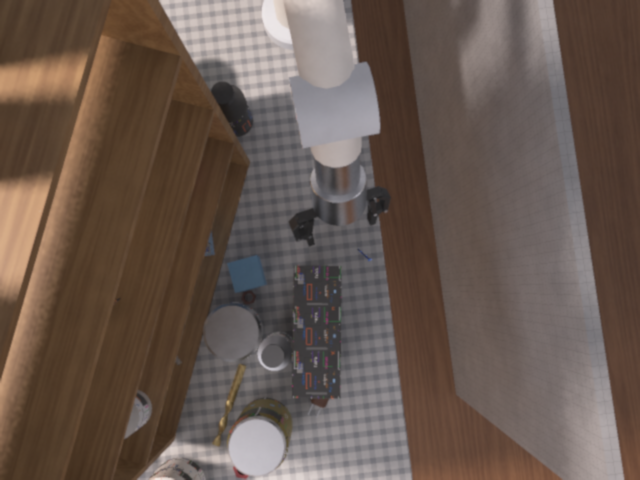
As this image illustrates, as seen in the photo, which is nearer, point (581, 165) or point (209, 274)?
point (209, 274)

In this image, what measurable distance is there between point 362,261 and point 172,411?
35.7cm

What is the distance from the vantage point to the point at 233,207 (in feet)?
3.445

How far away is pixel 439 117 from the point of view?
1700 mm

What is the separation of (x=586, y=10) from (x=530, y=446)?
1.342 m

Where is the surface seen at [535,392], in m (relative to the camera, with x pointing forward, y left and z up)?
(1.173, -0.361, -0.255)

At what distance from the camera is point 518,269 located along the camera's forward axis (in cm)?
118.5

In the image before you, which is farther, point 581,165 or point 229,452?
point 581,165

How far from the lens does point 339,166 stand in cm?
76.8

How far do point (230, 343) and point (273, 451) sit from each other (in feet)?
0.606

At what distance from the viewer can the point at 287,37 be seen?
1041 mm

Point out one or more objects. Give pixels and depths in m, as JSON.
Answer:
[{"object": "bottle", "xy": [276, 351], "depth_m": 0.906}, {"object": "block", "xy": [247, 274], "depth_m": 1.008}]

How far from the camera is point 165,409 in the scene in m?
1.030

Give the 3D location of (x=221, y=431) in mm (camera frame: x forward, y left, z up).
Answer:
(1026, 144, -280)

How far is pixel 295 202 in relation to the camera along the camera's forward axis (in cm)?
106.0

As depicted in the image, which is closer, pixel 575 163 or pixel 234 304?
pixel 575 163

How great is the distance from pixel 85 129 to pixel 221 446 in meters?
0.627

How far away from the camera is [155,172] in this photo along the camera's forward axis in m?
0.714
